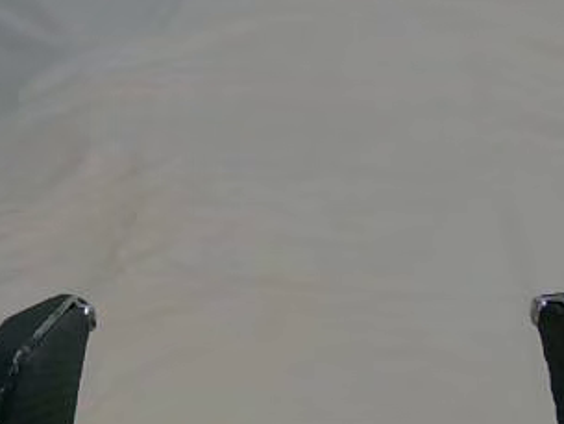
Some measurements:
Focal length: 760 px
Figure out whether the point at 56,389 or the point at 148,363 is nearer the camera. Answer in a sentence. When the point at 148,363 and the point at 56,389 are compared by distance to the camera, the closer is the point at 56,389.
Figure out whether the point at 542,132 or the point at 331,256 is nearer the camera. Answer in a sentence. When the point at 331,256 and the point at 542,132 are compared by distance to the camera, the closer is the point at 331,256.
I want to know how far the point at 546,263 is from the camera. Give it in cm. Answer in a sentence. From the viewpoint of this photo, the point at 546,263 is 51.4 cm away.
For this image, determine the depth of the point at 343,241. Give it in cm. Answer in a sentence. Relative to the camera, the point at 343,241 sits at a depth of 51.9 cm.
Please compute the straight-line distance between the point at 343,241 and the point at 56,389. Give it in cm. Answer in a sentence. The distance from the point at 343,241 to the point at 56,389 is 43.0 cm.
Say how far the point at 331,256 is from the point at 148,363. Give it in cm. Answer in a sentence. The point at 331,256 and the point at 148,363 sit about 14.2 cm from each other.
